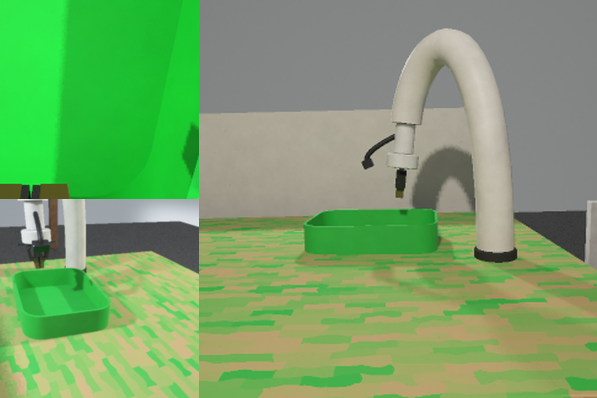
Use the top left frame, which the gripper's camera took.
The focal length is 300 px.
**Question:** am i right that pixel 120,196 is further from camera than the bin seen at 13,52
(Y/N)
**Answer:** Y

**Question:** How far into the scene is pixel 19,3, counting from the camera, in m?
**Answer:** 0.169m

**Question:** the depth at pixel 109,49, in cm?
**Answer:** 18.5cm

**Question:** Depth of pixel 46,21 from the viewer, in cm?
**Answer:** 17.5cm

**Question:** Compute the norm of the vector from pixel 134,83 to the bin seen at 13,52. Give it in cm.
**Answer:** 7.9cm

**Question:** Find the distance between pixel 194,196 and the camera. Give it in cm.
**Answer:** 15.7cm

